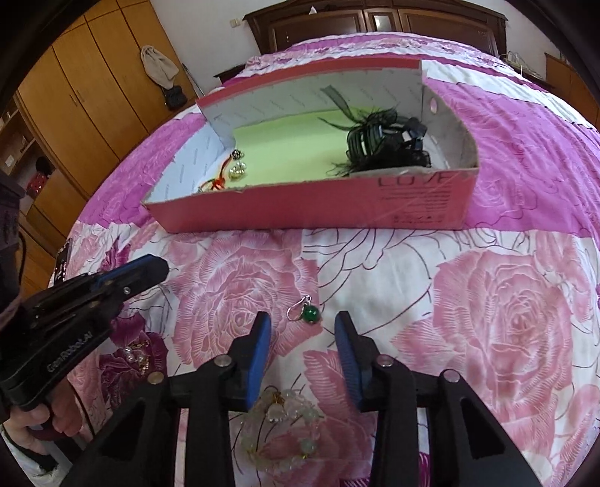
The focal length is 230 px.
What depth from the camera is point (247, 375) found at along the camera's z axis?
72 mm

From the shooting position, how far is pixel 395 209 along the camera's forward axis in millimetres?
127

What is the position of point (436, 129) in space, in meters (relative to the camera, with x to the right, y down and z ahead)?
(0.133, -0.128, 0.170)

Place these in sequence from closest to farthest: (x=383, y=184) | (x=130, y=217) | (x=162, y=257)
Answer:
(x=383, y=184) < (x=162, y=257) < (x=130, y=217)

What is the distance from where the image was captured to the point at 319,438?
0.284 ft

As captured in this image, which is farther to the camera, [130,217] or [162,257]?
[130,217]

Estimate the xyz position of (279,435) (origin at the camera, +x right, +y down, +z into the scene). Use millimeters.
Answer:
(-11, 90, 93)

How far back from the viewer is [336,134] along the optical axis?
224mm

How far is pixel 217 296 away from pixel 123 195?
337 millimetres

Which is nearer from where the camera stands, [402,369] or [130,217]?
[402,369]

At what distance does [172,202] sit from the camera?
0.16 m

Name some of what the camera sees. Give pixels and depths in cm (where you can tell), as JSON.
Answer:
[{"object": "bedspread", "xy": [506, 318]}, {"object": "pink box", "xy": [300, 210], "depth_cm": 14.5}]

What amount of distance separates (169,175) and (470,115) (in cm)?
37.1

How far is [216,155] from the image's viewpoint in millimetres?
279

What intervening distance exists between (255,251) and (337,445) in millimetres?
136

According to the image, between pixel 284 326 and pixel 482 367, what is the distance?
4.53 inches

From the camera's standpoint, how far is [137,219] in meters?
0.25

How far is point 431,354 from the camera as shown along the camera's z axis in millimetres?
94
